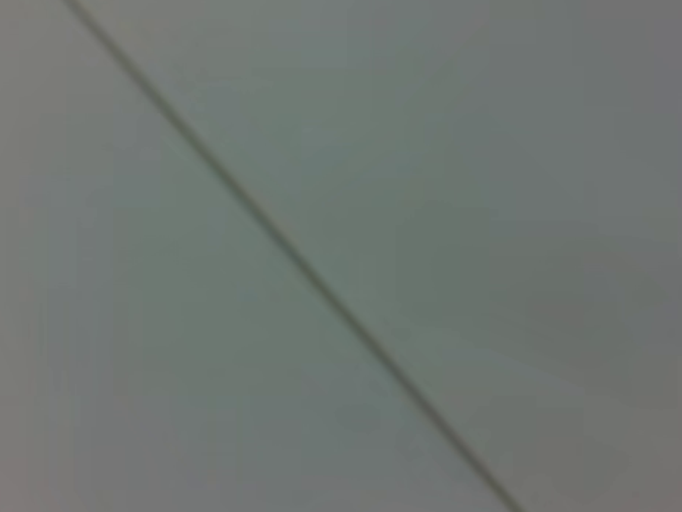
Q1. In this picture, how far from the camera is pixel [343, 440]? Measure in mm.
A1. 455

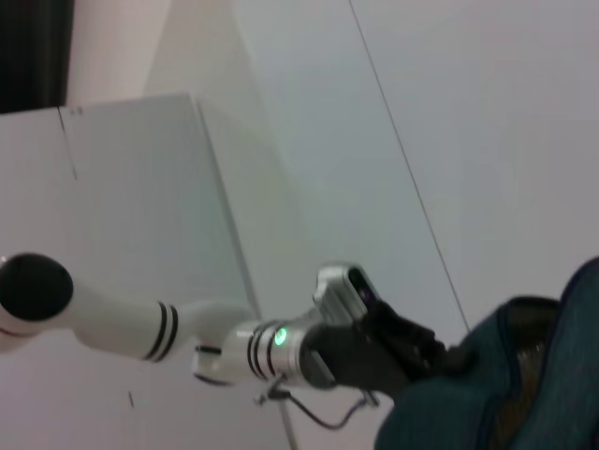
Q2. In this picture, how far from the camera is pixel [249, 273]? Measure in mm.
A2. 1611

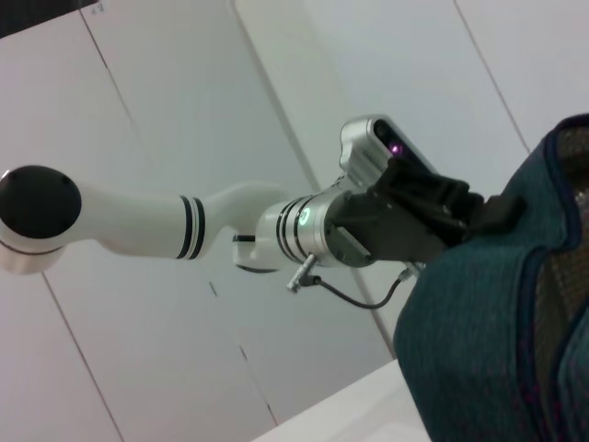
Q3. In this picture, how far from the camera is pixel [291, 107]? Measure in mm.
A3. 1485

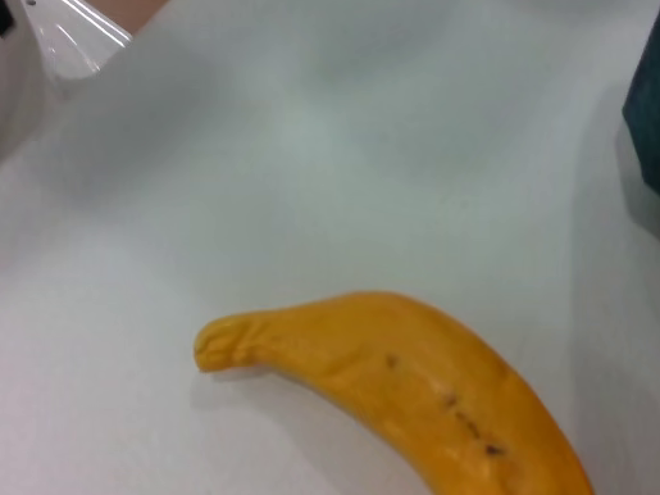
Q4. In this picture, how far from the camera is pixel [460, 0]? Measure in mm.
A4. 246

